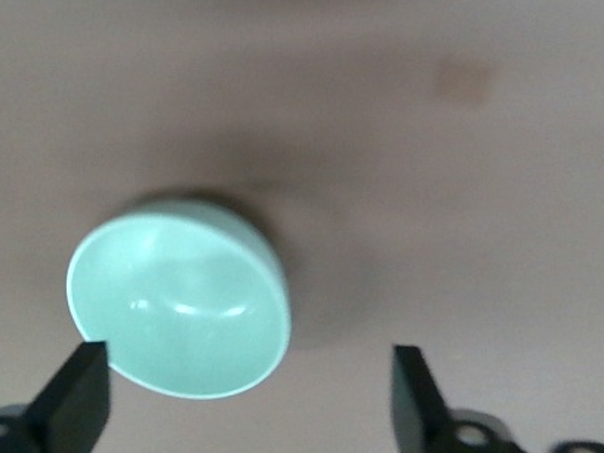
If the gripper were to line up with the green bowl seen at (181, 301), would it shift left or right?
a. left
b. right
a. left
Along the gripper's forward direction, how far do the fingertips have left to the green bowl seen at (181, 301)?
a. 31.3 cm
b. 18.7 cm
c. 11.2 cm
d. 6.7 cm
b. 18.7 cm
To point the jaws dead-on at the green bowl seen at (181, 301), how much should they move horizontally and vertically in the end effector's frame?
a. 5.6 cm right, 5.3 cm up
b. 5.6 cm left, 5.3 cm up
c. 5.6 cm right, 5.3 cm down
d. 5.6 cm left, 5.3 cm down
d. 5.6 cm left, 5.3 cm down
